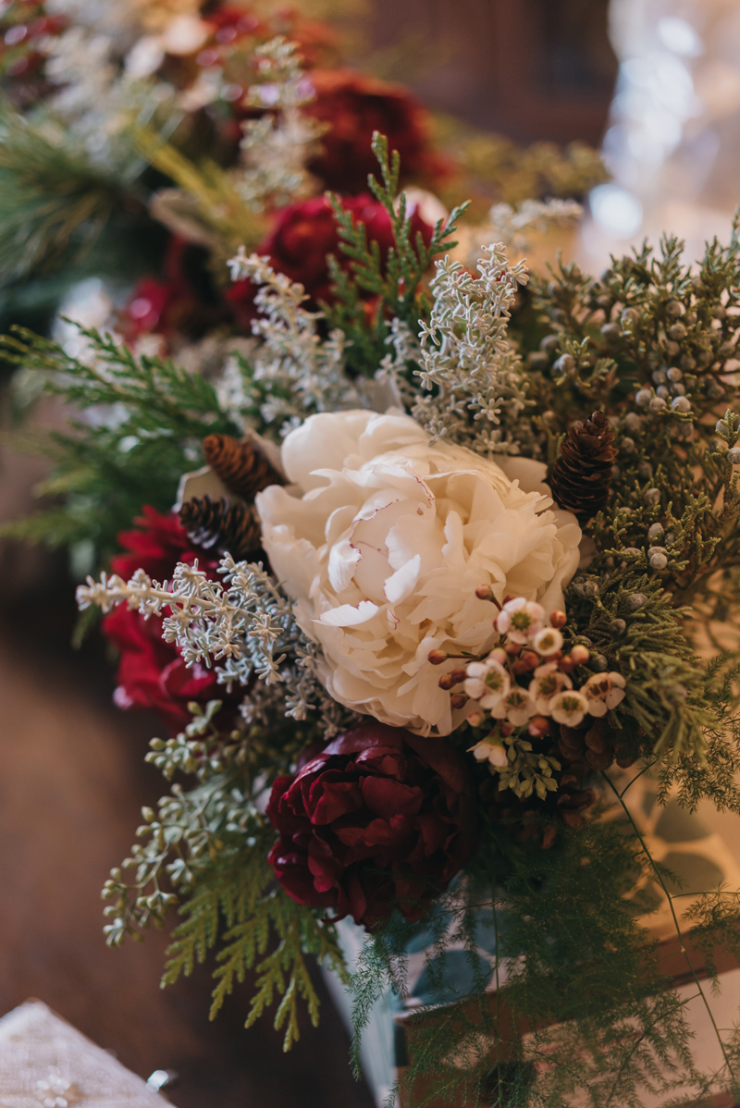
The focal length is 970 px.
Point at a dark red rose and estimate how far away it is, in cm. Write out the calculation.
Pixel: (145, 639)
Endpoints: (147, 507), (174, 732)
Span in the image = √((174 − 147)² + (732 − 507)²) = 227 px
Real span ≈ 9.3 cm
Distance from the camera = focal length × real span / span in the image = 970 × 9.3 / 227 = 39.7 cm
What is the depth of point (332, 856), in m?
0.322
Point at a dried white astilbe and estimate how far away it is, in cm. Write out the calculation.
Pixel: (231, 634)
Endpoints: (103, 574), (345, 711)
Span in the image = √((345 − 103)² + (711 − 574)²) = 278 px
Real span ≈ 9.2 cm
Distance from the camera = focal length × real span / span in the image = 970 × 9.2 / 278 = 32.1 cm
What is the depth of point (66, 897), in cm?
49.2
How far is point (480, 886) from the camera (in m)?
0.360
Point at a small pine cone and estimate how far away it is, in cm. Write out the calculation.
Pixel: (585, 468)
Endpoints: (575, 514), (596, 412)
Span in the image = √((596 − 575)² + (514 − 412)²) = 104 px
Real span ≈ 3.5 cm
Distance from the camera = focal length × real span / span in the image = 970 × 3.5 / 104 = 32.6 cm
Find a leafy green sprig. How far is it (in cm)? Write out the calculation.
Pixel: (379, 275)
Endpoints: (363, 373), (397, 151)
Span in the image = √((397 − 363)² + (373 − 151)²) = 225 px
Real span ≈ 8.8 cm
Distance from the camera = focal length × real span / span in the image = 970 × 8.8 / 225 = 37.9 cm
